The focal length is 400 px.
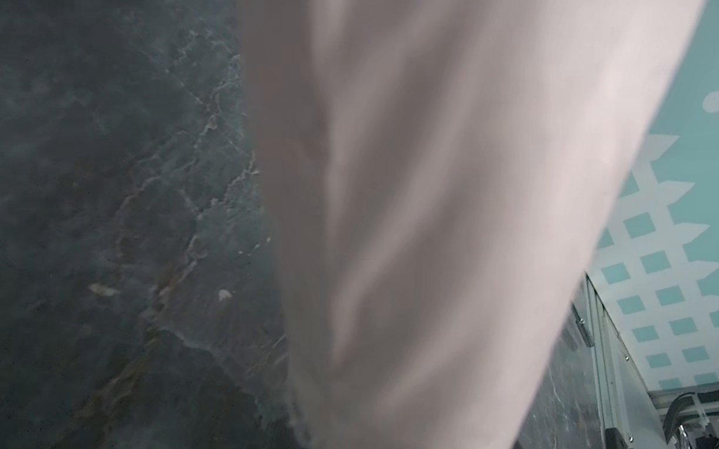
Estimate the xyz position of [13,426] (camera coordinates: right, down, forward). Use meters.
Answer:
(-0.065, 0.036, 0.085)

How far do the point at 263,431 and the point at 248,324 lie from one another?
2.9 centimetres

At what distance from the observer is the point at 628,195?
0.438m

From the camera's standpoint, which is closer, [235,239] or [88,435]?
[88,435]

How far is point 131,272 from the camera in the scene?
0.361 feet

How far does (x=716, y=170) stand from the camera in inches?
15.17

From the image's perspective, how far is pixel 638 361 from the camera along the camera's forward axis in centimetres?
56.2

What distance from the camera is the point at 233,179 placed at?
5.65 inches

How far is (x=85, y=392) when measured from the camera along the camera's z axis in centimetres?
9.4

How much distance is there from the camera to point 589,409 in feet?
1.094

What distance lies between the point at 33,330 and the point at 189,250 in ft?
0.125

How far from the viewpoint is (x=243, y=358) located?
122 mm

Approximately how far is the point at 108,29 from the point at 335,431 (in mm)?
129

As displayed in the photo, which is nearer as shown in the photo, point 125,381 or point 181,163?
point 125,381

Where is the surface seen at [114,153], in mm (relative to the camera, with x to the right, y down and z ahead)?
(-64, -18, 118)

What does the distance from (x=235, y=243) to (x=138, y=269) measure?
0.096 ft

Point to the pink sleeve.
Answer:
(431, 200)

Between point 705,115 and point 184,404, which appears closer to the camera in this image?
point 184,404
